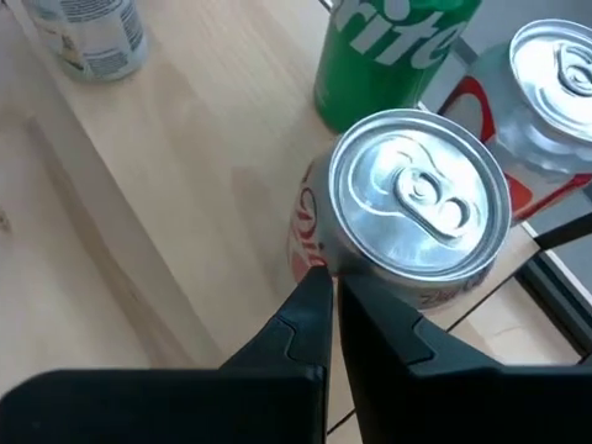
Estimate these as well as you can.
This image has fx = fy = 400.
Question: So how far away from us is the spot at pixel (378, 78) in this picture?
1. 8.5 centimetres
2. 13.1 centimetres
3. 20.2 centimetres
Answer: 3

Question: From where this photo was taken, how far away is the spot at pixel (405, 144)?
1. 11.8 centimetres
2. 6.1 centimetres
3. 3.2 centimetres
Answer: 1

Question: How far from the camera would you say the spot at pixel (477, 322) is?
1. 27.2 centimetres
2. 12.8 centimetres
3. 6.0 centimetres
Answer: 1

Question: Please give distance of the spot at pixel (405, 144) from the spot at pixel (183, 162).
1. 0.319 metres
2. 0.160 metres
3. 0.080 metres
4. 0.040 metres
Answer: 2

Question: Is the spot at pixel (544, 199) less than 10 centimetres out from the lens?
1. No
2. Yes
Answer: 1

